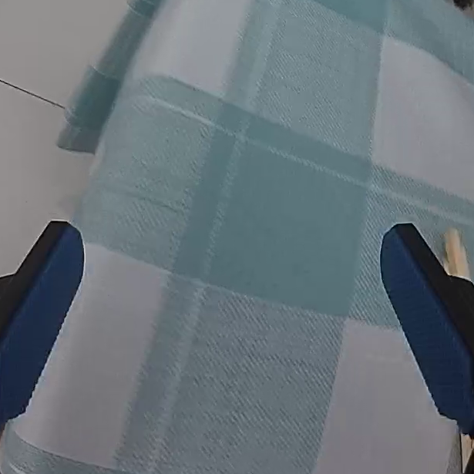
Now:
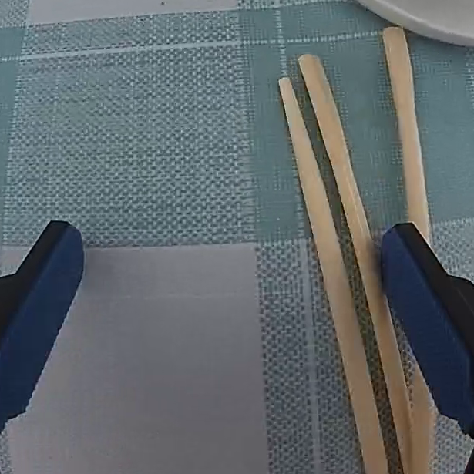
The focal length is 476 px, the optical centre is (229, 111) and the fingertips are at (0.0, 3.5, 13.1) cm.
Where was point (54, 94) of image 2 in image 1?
[390, 224]
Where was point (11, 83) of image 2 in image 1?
[361, 204]
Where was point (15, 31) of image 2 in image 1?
[363, 163]
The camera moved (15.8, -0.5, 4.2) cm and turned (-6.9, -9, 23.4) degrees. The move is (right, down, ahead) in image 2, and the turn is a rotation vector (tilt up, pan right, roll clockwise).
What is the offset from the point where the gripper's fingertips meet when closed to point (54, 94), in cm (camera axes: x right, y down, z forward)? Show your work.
Same point in image 1: (390, 224)
Lens distortion: large, but it mostly cancels out here
With the camera's turn undone = (390, 224) rotated by (6.9, 9, -23.4) degrees = (497, 80)
Disparity in x = 497 − 54 = 443 px
Pixels from centre = 497 − 229 = 268 px
Depth = (focal length × move right − pixels from centre × move ahead) ÷ disparity = (476 × 15.8 − 268 × 4.2) ÷ 443 = (7520.8 − 1125.6) ÷ 443 = 6395.2 ÷ 443 = 14.4 cm
Right of the camera ≈ -5.6 cm
Down from the camera ≈ -0.5 cm
From the fingertips = (right, down, depth) − fingertips = (-5.6, -0.5, 14.4) − (0.0, 3.5, 13.1) = (-5.6, -4.0, 1.3) cm
Would closing now pinch that exact spot? no
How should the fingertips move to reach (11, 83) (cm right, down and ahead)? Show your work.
Same point in image 1: (361, 204)
Lens distortion: large, but it mostly cancels out here
With the camera's turn undone = (361, 204) rotated by (6.9, 9, -23.4) degrees = (459, 72)
Disparity in x = 459 − 11 = 448 px
Pixels from centre = 459 − 229 = 230 px
Depth = (focal length × move right − pixels from centre × move ahead) ÷ disparity = (476 × 15.8 − 230 × 4.2) ÷ 448 = (7520.8 − 966) ÷ 448 = 6554.8 ÷ 448 = 14.6 cm
Right of the camera ≈ -7.2 cm
Down from the camera ≈ -0.9 cm
From the fingertips = (right, down, depth) − fingertips = (-7.2, -0.9, 14.6) − (0.0, 3.5, 13.1) = (-7.2, -4.4, 1.5) cm
Would closing now pinch that exact spot? no
